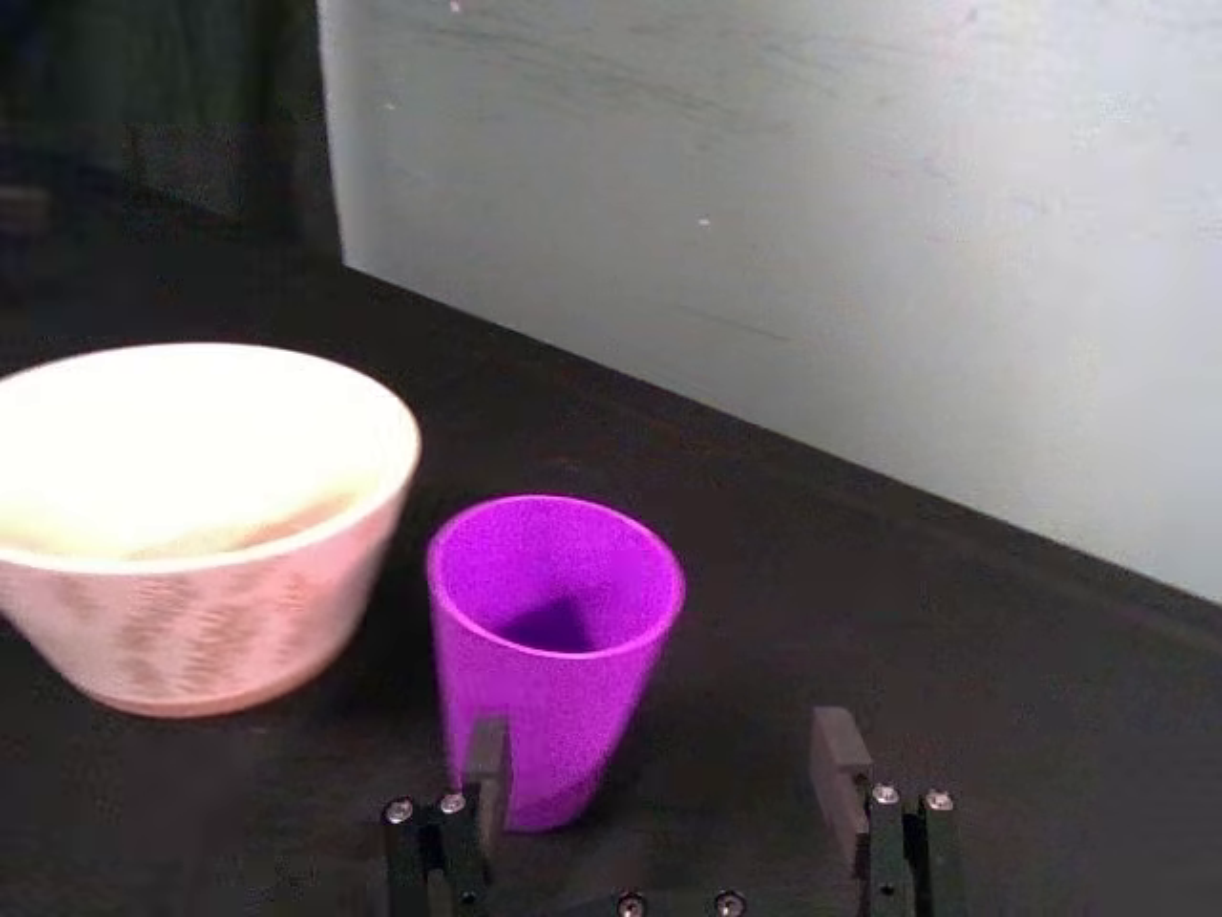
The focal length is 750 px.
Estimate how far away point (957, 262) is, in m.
0.641
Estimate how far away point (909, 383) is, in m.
0.700
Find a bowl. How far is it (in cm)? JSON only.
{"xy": [201, 495], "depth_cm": 29.0}
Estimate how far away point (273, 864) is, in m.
0.207
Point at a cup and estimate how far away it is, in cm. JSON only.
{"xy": [558, 593], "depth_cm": 23.2}
